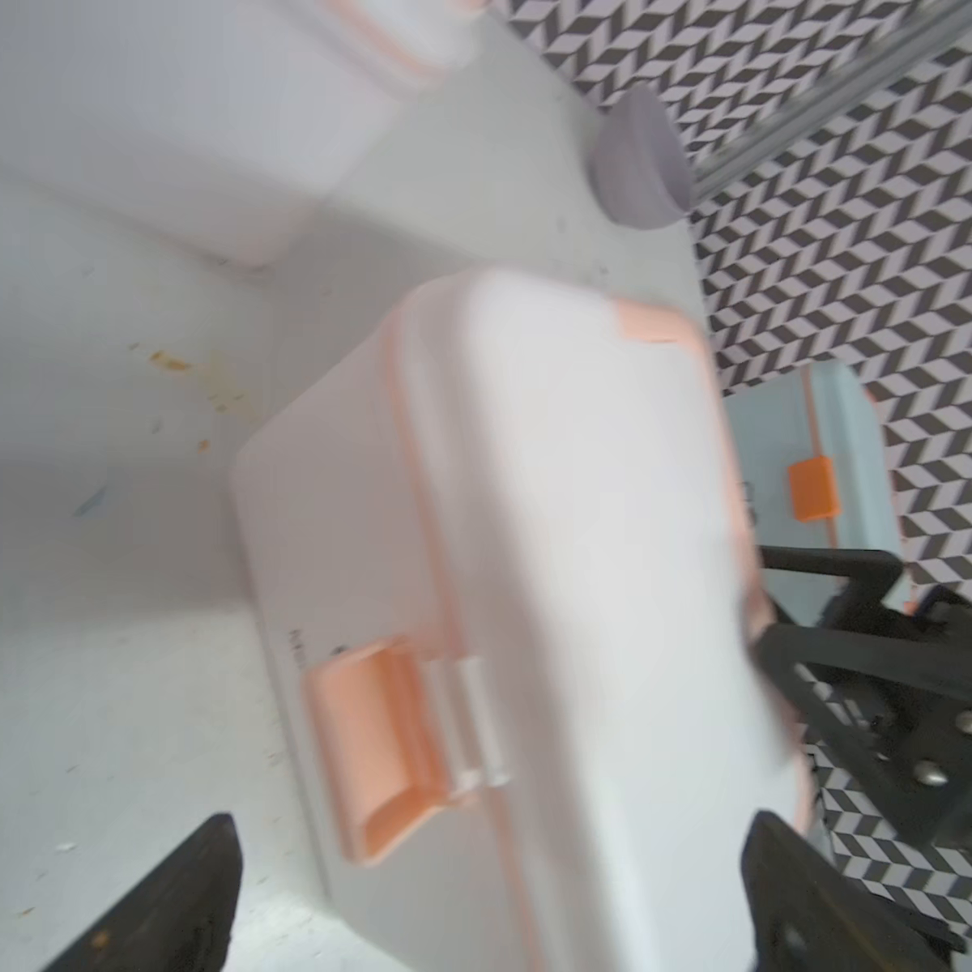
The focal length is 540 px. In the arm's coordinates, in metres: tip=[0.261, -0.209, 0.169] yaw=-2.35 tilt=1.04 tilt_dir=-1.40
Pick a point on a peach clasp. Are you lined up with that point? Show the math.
Peach clasp: pixel (379, 751)
Where the gripper would land if lowered vertically: (161, 757)
Offset right in the picture ~ 0.016 m
Offset up in the picture ~ 0.008 m
Picture right, in the arm's axes = (cos(yaw), sin(yaw)) = (cos(-2.35), sin(-2.35)) = (-0.703, -0.711)
Picture up, in the arm's axes = (-sin(yaw), cos(yaw)) = (0.711, -0.703)
Move = offset right * picture right + offset up * picture up = 0.016 * (-0.703, -0.711) + 0.008 * (0.711, -0.703) = (-0.006, -0.017) m
Target = tip + move = (0.261, -0.209) + (-0.006, -0.017) = (0.255, -0.226) m
Distance to move = sqrt((-0.006)**2 + (-0.017)**2) = 0.018 m
Lined up (within 0.02 m)? 0.018 < 0.02, so yes
